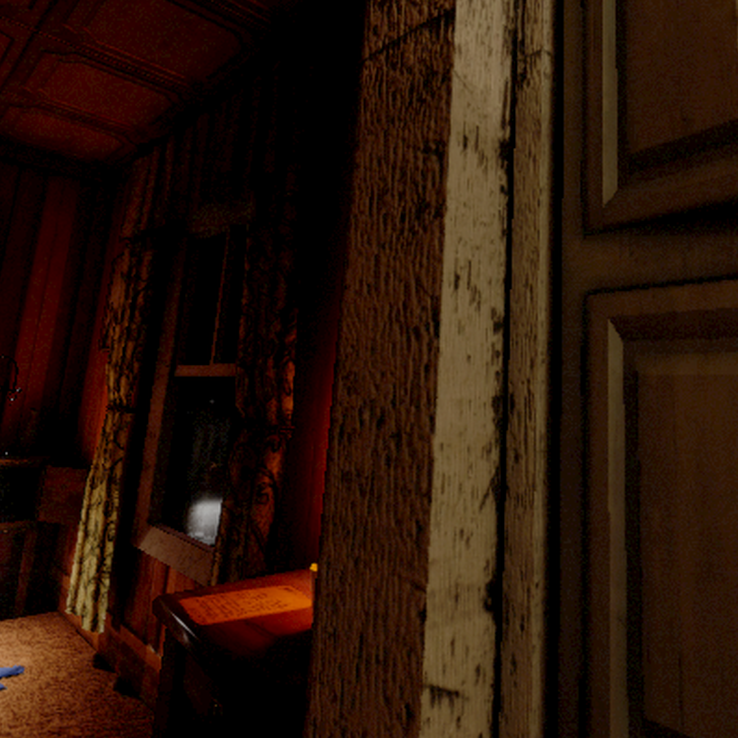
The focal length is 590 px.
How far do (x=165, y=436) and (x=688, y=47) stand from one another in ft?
9.88

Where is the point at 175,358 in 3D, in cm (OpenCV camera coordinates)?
(-97, -8, 324)

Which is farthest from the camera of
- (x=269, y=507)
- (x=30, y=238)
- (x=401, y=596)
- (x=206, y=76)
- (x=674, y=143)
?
(x=30, y=238)

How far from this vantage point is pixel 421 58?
0.82 meters

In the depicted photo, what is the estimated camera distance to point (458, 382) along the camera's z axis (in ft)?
2.53

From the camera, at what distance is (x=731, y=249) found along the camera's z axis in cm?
63

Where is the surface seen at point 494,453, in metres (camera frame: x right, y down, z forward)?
(0.17, 0.11, 0.81)

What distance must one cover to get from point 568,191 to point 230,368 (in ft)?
7.02

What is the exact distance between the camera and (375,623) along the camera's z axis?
80 cm

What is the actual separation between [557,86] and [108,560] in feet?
10.1

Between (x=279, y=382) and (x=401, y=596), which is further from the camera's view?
(x=279, y=382)

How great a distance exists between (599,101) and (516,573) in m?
0.66

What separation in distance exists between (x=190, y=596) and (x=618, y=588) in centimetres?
128

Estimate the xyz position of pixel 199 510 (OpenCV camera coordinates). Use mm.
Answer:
(-728, 603, 2900)

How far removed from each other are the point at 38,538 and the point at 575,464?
4062 mm

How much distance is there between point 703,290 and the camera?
2.11 feet

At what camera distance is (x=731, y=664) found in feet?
2.01

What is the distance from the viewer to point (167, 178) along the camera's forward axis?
3029 millimetres

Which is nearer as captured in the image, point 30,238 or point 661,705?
point 661,705

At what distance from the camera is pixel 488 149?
81 centimetres

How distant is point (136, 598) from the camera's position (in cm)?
323

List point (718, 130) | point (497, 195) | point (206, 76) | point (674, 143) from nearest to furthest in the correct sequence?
point (718, 130) < point (674, 143) < point (497, 195) < point (206, 76)
